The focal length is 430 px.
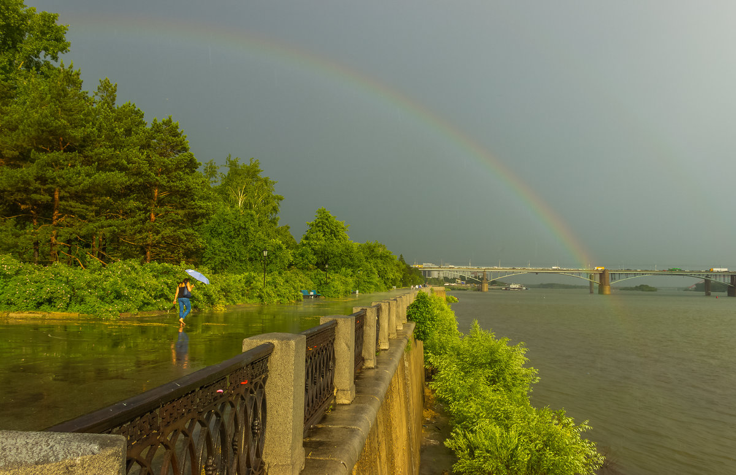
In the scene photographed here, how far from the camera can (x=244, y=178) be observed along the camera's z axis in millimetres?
56906

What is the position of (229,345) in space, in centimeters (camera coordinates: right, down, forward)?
(-345, 271, 1082)

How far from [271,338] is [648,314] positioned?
79.5 m

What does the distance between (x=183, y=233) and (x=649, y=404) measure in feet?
83.4

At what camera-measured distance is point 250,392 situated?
9.47 ft

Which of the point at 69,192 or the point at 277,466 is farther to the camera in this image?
the point at 69,192

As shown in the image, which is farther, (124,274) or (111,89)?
(111,89)

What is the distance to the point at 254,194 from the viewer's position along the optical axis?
54.0 meters

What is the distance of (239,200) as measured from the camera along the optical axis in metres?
50.9

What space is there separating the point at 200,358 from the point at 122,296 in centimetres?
1002

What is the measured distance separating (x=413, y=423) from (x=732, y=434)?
37.6 ft

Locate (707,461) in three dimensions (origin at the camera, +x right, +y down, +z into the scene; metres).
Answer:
(9.58, 6.31, 12.23)

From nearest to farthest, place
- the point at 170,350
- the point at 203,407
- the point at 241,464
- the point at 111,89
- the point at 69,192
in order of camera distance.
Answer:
1. the point at 203,407
2. the point at 241,464
3. the point at 170,350
4. the point at 69,192
5. the point at 111,89

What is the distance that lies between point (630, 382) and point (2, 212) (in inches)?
1256

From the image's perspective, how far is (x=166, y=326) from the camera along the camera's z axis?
14430mm

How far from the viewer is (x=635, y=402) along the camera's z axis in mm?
17594

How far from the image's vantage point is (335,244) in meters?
49.8

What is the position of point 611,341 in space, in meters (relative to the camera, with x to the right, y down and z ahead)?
(19.51, 8.34, 34.69)

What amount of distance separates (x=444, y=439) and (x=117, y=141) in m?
24.2

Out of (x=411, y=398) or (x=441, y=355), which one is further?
(x=441, y=355)

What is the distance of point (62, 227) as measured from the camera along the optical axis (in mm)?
19656

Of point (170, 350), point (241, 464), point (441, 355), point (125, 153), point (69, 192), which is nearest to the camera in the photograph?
point (241, 464)

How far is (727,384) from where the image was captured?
2136 cm
